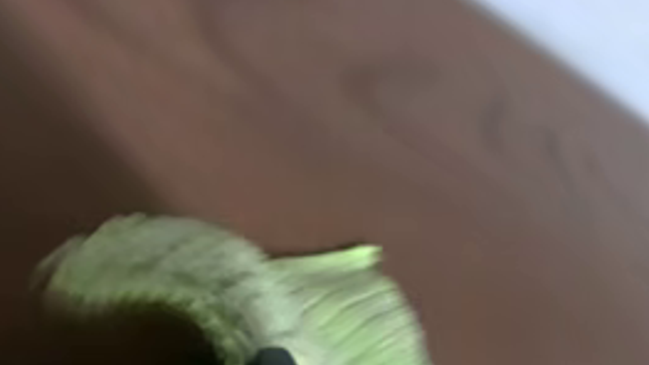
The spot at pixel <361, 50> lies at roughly 16 in from the camera.
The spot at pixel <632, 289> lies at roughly 25 in from the camera.
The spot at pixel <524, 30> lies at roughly 23 in from the camera.
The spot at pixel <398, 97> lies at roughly 17 in from the camera.
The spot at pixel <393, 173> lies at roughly 16 in from the camera.
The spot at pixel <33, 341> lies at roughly 9 in from the camera.
